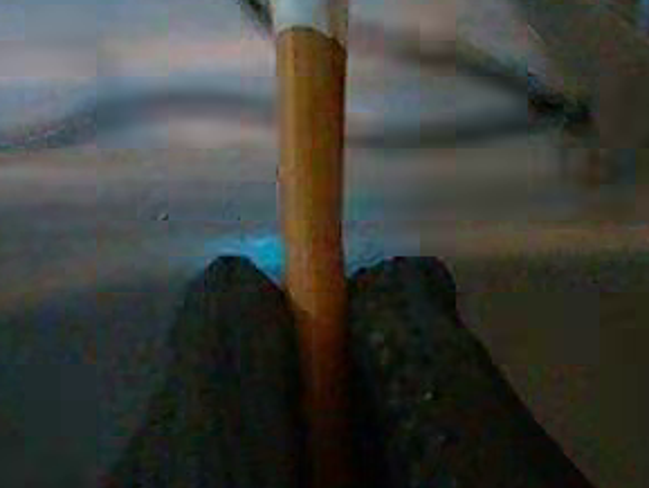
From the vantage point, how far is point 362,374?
0.081 meters

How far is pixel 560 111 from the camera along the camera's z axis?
34.4 centimetres

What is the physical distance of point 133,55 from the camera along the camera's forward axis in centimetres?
36.8

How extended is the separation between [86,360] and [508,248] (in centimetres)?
14.2

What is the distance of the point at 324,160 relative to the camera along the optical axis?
9.5cm

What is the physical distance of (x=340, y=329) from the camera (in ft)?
0.284

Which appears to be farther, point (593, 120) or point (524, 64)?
point (524, 64)

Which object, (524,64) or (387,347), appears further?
(524,64)

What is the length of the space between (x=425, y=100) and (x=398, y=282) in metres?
0.270

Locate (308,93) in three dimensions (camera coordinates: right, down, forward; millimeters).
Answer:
(-2, -16, 96)

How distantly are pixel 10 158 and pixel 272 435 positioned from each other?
32.6 cm

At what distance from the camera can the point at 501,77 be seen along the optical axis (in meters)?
0.345

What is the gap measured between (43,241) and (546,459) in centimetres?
26.6

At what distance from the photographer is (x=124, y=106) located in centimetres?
36.8

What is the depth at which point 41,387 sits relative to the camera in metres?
0.287

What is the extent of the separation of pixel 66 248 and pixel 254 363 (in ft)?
0.792

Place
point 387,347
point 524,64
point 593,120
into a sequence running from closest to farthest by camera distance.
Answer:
1. point 387,347
2. point 593,120
3. point 524,64

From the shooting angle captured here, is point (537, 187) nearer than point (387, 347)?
No

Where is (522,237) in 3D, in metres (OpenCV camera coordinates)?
(0.063, -0.002, 0.298)

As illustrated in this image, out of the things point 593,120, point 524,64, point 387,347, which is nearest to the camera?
point 387,347

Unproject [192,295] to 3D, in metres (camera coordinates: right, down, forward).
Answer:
(-0.013, 0.005, 0.088)

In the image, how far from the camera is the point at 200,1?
13.94 inches

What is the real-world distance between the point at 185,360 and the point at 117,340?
229 mm
